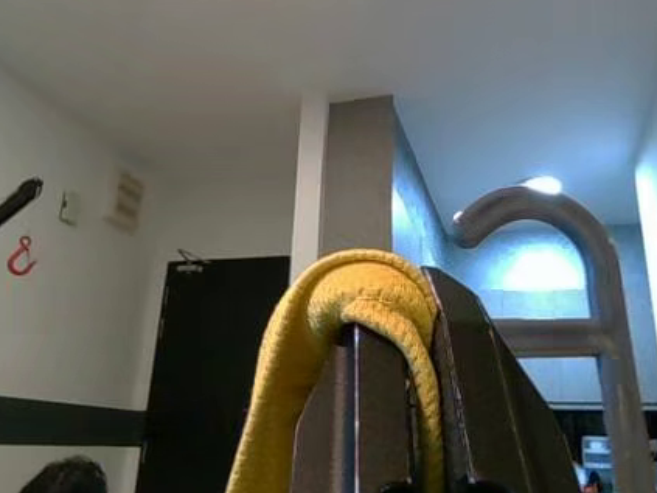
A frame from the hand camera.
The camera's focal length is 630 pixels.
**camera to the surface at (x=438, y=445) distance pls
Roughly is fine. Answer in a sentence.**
From where the picture was taken, the surface at (x=438, y=445) is about 0.07 metres away.

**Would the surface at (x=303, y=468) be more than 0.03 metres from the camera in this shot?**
yes

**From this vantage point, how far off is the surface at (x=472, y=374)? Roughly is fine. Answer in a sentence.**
The picture puts the surface at (x=472, y=374) at a depth of 0.07 metres.

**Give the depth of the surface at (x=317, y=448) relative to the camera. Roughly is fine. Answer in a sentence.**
The range from the camera to the surface at (x=317, y=448) is 0.07 metres.

